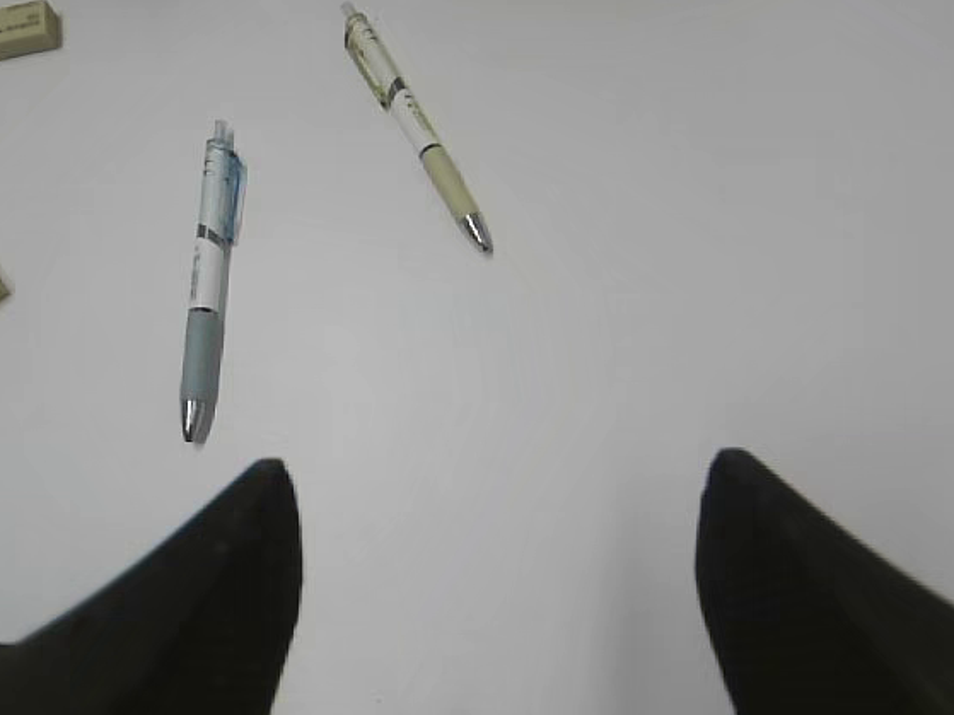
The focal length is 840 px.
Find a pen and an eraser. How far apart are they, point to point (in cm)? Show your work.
Pen: pixel (364, 46), depth ≈ 38.7 cm
Eraser: pixel (19, 29), depth ≈ 39.2 cm
Offset across the image ≈ 16.1 cm
Depth offset = 39.2 − 38.7 = 0.5 cm
Straight-line distance = √(offset across the image² + depth offset²) = √(16.1² + 0.5²) = 16.1 cm
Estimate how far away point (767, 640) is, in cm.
9.7
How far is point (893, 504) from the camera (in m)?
0.316
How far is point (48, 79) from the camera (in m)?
0.397
